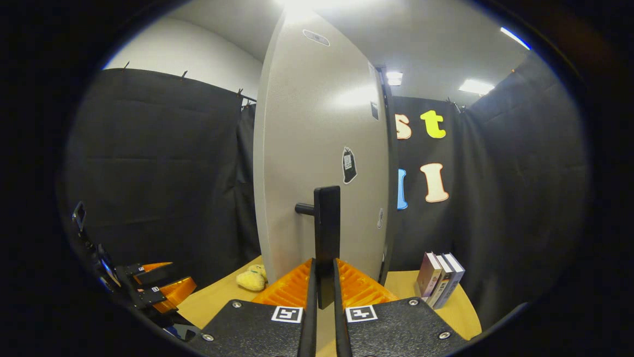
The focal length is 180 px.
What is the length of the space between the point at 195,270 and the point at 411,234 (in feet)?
2.57

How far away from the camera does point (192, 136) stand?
449 millimetres

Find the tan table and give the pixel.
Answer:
(220, 303)

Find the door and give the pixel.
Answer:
(323, 144)

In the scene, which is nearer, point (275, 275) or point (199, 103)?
point (275, 275)

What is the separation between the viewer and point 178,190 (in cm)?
41.8

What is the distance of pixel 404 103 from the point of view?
0.67m

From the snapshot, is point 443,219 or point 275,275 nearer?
point 275,275

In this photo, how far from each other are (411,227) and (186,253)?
78.4 centimetres

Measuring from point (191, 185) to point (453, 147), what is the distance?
974 mm

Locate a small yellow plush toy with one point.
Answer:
(252, 278)

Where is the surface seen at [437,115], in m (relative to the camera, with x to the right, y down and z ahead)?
(0.537, -0.327, 0.600)

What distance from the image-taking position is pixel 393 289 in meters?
0.31

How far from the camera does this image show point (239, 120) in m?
0.59

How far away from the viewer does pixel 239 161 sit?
59.6cm

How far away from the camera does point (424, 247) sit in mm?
488

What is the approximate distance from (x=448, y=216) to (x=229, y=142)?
2.801 ft

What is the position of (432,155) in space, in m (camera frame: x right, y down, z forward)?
(0.448, -0.103, 0.568)

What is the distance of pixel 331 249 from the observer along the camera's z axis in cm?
12.4
